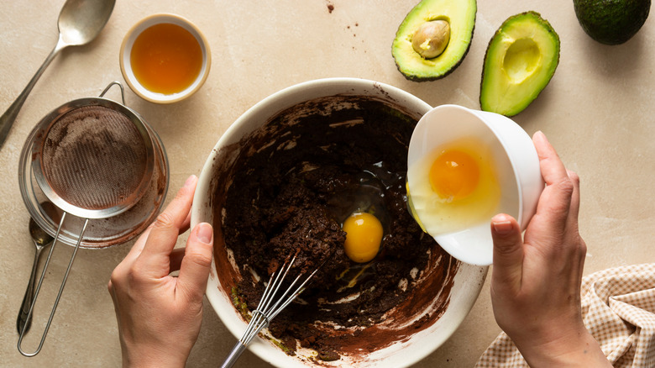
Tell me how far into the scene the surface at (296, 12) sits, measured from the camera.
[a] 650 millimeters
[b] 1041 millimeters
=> [a] 650 millimeters
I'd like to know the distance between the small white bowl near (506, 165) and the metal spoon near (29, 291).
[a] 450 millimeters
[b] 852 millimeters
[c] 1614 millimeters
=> [a] 450 millimeters
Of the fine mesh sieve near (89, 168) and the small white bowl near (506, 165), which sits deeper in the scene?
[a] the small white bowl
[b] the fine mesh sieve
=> [b] the fine mesh sieve
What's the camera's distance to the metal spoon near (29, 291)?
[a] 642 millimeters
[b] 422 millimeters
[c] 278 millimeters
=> [a] 642 millimeters
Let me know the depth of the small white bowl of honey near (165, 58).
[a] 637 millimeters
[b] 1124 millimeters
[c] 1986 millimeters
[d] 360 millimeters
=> [a] 637 millimeters
